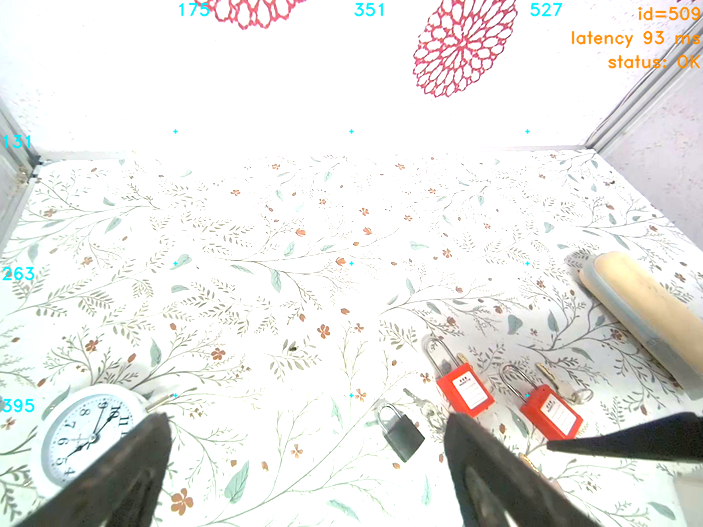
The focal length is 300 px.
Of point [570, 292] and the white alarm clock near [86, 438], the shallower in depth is the white alarm clock near [86, 438].
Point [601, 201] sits 66 cm from the camera.
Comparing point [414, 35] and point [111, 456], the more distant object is point [414, 35].
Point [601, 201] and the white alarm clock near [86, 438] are 86 cm apart.
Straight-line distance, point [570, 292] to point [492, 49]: 41 cm.
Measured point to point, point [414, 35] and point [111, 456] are 61 cm apart.
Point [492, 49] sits 56 cm from the camera.
